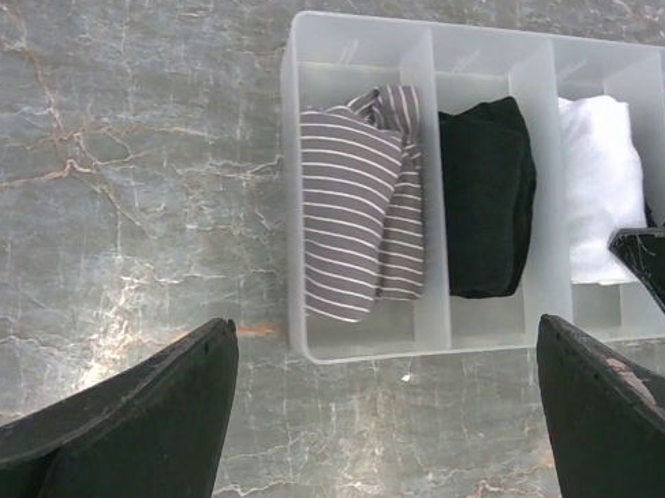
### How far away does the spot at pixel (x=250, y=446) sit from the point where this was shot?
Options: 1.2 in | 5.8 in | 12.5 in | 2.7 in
12.5 in

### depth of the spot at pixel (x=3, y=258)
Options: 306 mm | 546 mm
306 mm

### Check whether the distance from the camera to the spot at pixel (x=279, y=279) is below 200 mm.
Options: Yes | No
No

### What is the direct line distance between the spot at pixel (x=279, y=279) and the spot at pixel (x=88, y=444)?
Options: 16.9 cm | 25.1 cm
25.1 cm

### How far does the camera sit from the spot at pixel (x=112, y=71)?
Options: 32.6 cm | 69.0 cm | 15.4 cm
32.6 cm

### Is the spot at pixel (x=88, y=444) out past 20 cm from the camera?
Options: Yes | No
No

